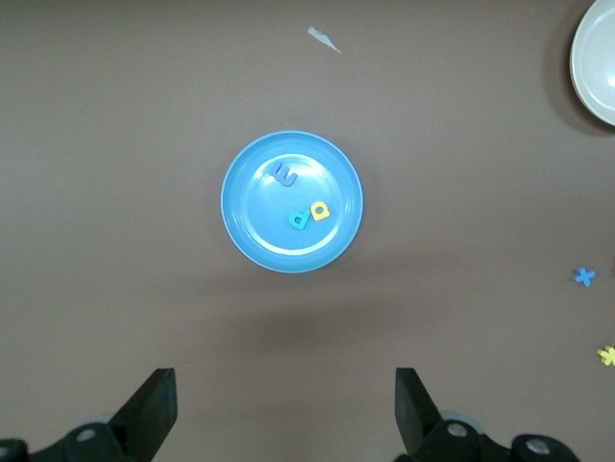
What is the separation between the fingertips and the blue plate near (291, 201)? 392 mm
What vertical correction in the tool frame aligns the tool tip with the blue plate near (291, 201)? up: 77 mm
